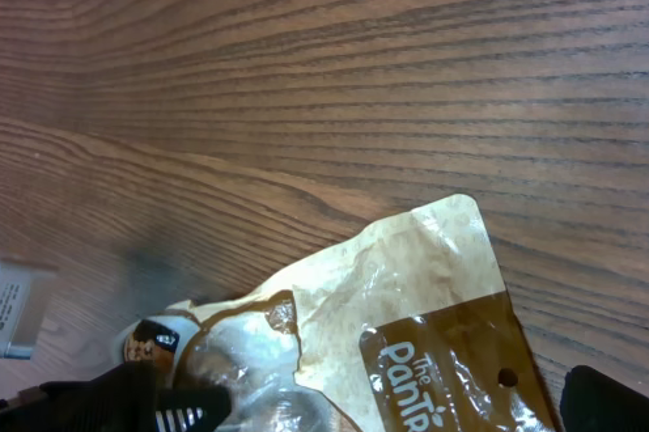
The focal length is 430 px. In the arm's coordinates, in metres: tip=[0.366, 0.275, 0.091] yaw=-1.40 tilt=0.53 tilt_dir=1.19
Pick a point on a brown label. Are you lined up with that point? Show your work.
Brown label: pixel (457, 389)
Going straight down, the gripper lands at: (463, 281)
Error right in the image ≈ 0.001 m
Error up in the image ≈ -0.046 m
Image right, in the arm's axes = (cos(yaw), sin(yaw)) = (cos(-1.40), sin(-1.40)) = (0.170, -0.985)
Image up, in the arm's axes = (-sin(yaw), cos(yaw)) = (0.985, 0.170)
Move = error right × image right + error up × image up = 0.001 × (0.170, -0.985) + (-0.046) × (0.985, 0.170) = (-0.045, -0.009) m
Goal = tip + move = (0.366, 0.275) + (-0.045, -0.009) = (0.321, 0.266) m
Distance to move = √((-0.045)² + (-0.009)²) = 0.046 m
Lined up (within 0.02 m)? 0.046 ≥ 0.02, so no
